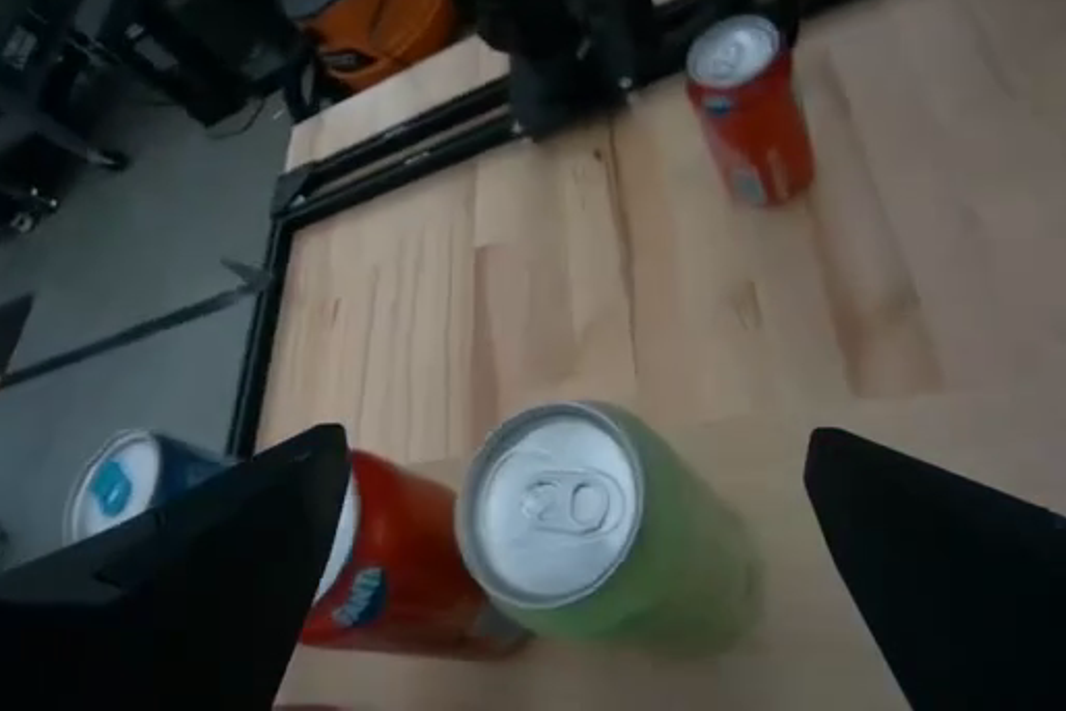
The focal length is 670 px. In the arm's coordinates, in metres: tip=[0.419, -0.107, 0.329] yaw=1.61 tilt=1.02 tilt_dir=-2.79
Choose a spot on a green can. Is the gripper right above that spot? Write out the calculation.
Green can: at (581, 529)
Spot straight below the gripper: (780, 647)
Offset right in the picture ≈ -0.026 m
Offset up in the picture ≈ 0.012 m
Picture right, in the arm's axes = (cos(yaw), sin(yaw)) = (cos(1.61), sin(1.61)) = (-0.039, 0.999)
Picture up, in the arm's axes = (-sin(yaw), cos(yaw)) = (-0.999, -0.039)
Move = offset right × picture right + offset up × picture up = -0.026 × (-0.039, 0.999) + 0.012 × (-0.999, -0.039) = (-0.011, -0.026) m
Target = tip + move = (0.419, -0.107) + (-0.011, -0.026) = (0.408, -0.133) m
Length of the move = √((-0.011)² + (-0.026)²) = 0.028 m
Lined up (within 0.02 m)? 0.028 ≥ 0.02, so no
